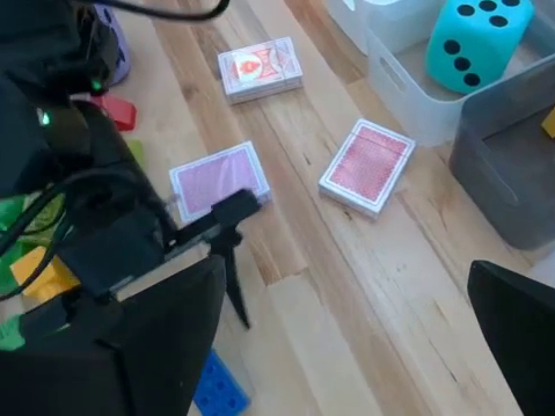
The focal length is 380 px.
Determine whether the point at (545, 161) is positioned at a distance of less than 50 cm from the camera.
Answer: Yes.
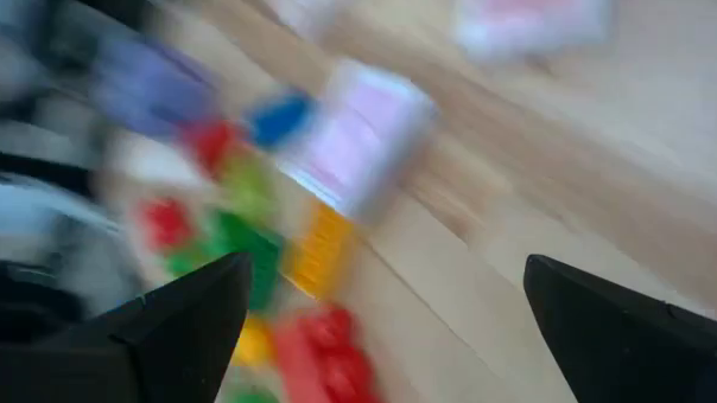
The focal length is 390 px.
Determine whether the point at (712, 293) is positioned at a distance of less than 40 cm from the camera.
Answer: Yes.
